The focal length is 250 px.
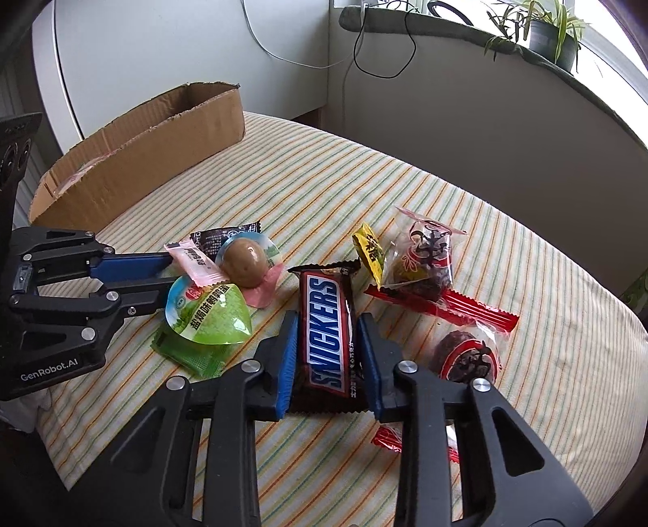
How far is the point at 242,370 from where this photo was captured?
0.074 m

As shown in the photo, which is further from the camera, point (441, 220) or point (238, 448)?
point (441, 220)

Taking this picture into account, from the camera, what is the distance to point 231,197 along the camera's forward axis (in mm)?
187

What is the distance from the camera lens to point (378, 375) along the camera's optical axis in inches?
2.90

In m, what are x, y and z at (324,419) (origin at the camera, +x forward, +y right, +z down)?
(0.098, -0.001, 0.076)

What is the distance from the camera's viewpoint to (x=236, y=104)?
213mm

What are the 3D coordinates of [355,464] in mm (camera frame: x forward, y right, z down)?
(83, 14, 95)

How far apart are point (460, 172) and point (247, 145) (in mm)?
510

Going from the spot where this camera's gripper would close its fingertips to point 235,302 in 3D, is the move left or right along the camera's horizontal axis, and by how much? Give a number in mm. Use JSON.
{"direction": "left", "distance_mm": 46}

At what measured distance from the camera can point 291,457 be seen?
0.279ft

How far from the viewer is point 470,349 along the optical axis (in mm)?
88

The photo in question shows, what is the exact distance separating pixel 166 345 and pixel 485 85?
2.084ft

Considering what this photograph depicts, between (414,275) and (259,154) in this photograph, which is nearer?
(414,275)

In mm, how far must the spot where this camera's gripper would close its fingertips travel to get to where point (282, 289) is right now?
33

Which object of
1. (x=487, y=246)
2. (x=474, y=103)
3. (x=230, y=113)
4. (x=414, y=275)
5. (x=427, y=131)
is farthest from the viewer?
(x=427, y=131)

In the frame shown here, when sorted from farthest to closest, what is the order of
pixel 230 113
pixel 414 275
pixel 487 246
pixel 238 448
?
pixel 230 113, pixel 487 246, pixel 414 275, pixel 238 448

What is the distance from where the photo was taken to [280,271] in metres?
0.144

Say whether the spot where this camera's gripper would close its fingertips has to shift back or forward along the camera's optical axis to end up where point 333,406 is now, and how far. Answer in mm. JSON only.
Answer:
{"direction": "back", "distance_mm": 34}

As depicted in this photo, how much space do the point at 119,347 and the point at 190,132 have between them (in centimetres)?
19.2

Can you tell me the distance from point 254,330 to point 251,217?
0.278 ft

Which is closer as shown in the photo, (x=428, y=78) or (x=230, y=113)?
(x=230, y=113)

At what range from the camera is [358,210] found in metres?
0.180

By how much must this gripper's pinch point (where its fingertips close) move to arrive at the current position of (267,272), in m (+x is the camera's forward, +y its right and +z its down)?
(0.009, -0.034, -0.027)

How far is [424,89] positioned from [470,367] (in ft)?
1.923

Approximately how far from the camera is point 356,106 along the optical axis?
585mm

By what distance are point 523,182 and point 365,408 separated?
59.9cm

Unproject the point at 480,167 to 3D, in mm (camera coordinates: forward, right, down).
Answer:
(482, 367, -209)
